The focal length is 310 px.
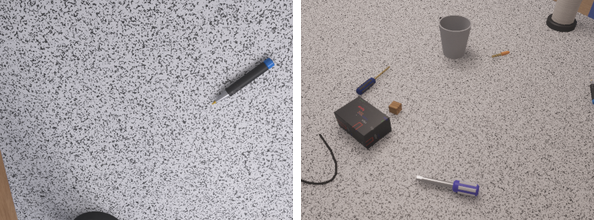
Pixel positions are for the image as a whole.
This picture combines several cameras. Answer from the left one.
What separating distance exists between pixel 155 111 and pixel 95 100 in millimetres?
79

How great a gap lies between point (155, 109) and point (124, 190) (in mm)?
137

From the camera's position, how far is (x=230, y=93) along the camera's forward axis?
369 millimetres

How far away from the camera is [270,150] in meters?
0.41

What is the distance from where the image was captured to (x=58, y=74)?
384 millimetres

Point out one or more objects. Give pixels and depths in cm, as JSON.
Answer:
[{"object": "marker", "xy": [245, 79], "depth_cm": 36.1}]

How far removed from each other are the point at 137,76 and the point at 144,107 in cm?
4.3

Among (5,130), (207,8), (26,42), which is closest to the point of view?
(207,8)

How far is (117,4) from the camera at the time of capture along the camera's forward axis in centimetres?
34.6

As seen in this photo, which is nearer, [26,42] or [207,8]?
[207,8]

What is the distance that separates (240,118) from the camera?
394 mm

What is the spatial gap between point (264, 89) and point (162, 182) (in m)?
0.19

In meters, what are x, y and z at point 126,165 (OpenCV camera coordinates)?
(-0.027, 0.078, 0.433)

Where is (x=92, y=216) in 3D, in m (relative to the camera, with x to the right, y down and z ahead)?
(-0.079, 0.157, 0.461)

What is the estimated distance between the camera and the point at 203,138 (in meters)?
0.41

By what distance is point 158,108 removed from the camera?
0.40 m

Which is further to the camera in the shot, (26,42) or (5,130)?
(5,130)

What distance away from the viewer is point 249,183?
1.426ft
